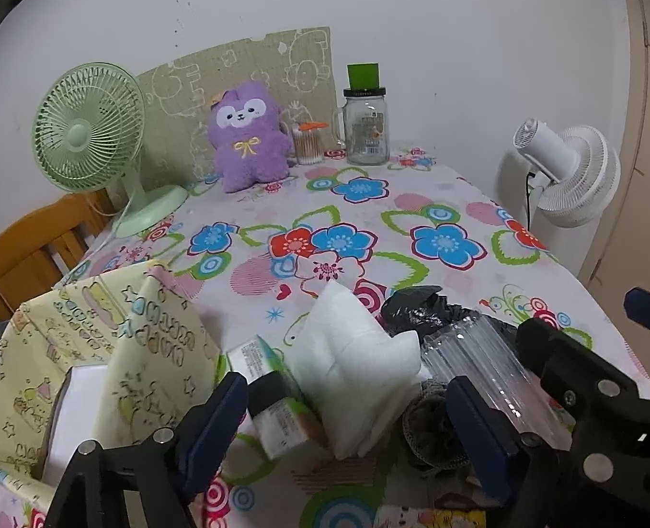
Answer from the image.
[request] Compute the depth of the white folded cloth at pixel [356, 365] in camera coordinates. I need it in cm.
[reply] That's 13.3 cm.
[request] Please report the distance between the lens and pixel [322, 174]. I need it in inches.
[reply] I'd estimate 19.2 in.
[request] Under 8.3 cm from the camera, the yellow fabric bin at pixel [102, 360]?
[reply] no
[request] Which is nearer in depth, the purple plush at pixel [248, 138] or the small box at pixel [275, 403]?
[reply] Going with the small box.
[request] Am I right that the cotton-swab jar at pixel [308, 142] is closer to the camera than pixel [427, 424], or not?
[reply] no
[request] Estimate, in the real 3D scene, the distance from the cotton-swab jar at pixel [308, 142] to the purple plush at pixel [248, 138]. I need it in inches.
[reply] Roughly 4.6 in.
